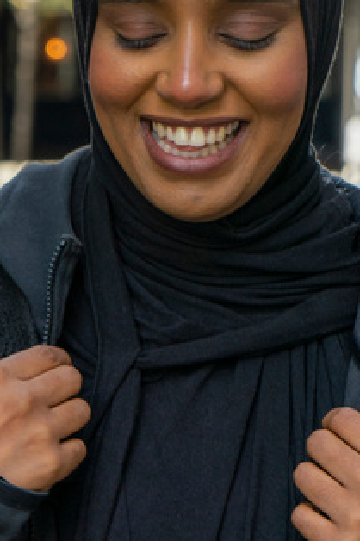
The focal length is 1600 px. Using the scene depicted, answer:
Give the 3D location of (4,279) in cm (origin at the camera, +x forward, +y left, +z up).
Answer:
(194, 21, -1)

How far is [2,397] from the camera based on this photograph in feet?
5.64

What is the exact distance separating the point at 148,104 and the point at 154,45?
7 cm

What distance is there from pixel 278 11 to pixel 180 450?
517mm

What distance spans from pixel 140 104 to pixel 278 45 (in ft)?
0.56

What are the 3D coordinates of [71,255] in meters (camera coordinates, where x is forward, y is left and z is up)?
(1.89, 0.13, 0.02)

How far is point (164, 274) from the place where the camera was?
1907 millimetres

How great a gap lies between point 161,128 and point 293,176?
0.66 ft

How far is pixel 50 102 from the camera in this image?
3234 centimetres

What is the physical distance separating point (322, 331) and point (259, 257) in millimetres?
116

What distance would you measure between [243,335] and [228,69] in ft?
1.02

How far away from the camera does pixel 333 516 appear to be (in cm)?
173

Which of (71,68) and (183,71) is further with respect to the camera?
(71,68)

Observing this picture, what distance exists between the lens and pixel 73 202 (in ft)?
6.59

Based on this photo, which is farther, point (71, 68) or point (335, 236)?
point (71, 68)

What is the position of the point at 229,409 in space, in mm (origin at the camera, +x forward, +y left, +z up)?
(1883, -58, -161)

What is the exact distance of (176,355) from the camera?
6.13 ft

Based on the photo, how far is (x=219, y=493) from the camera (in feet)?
6.05

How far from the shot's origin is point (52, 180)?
6.59ft

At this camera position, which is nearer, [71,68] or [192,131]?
[192,131]

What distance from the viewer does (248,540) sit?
184cm
